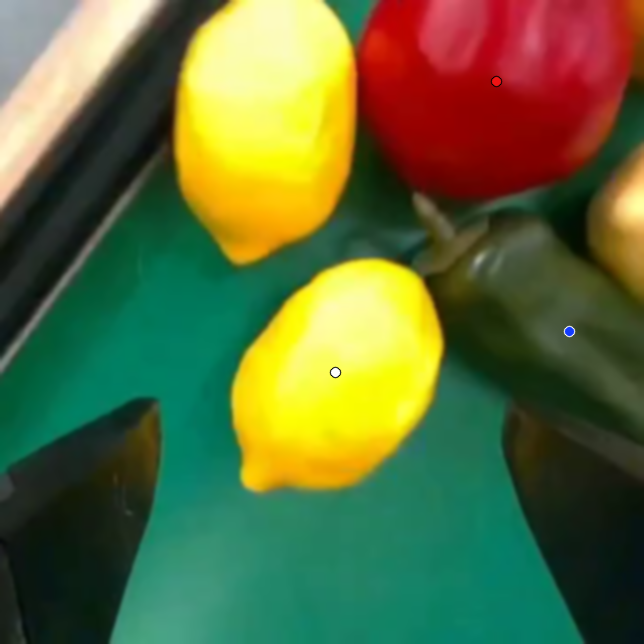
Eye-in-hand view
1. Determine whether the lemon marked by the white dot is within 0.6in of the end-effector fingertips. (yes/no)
no
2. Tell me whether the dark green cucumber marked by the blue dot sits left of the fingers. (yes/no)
no
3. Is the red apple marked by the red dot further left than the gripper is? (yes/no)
no
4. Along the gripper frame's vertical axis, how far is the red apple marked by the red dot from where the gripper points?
up: 2.5in
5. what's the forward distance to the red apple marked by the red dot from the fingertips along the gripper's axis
about 1.8in
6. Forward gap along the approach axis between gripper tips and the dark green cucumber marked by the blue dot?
about 2.0in
